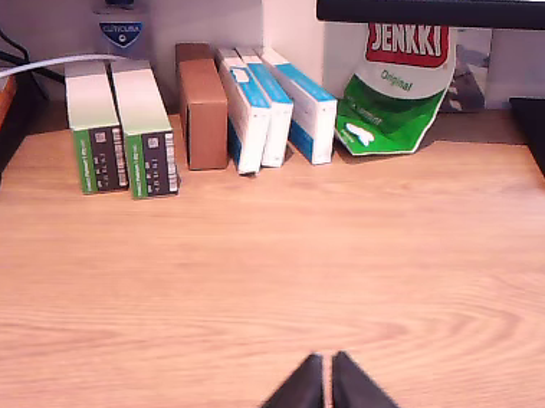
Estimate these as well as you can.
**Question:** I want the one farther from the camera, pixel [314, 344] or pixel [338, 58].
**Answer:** Pixel [338, 58].

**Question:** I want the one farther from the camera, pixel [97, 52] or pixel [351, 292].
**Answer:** Pixel [97, 52].

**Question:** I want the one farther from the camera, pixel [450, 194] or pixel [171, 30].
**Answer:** Pixel [171, 30].

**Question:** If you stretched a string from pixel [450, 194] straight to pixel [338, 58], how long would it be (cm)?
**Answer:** Approximately 19.9 cm.

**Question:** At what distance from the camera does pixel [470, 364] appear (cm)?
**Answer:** Approximately 31.2 cm.

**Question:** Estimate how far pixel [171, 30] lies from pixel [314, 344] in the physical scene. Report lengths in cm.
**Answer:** Approximately 36.2 cm.

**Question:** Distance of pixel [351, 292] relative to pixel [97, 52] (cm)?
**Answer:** Approximately 34.5 cm.

